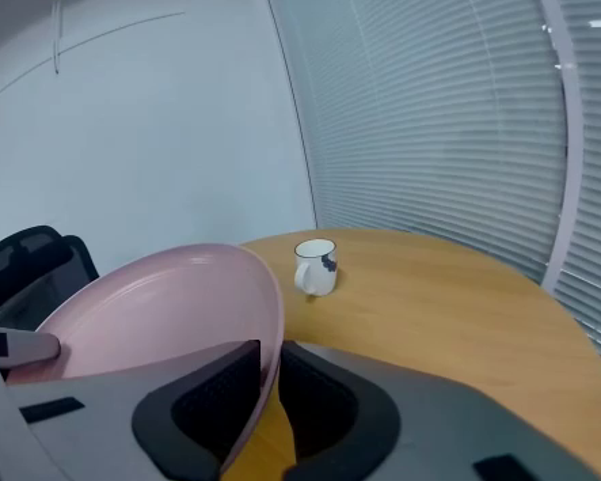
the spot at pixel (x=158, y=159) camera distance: 97.0cm
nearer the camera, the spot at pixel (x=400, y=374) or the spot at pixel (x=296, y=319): the spot at pixel (x=400, y=374)
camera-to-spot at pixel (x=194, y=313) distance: 15.5cm
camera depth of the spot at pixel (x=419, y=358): 23.2cm
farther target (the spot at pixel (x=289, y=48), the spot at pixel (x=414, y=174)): the spot at pixel (x=289, y=48)
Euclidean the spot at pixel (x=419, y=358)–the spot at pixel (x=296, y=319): 19.5cm
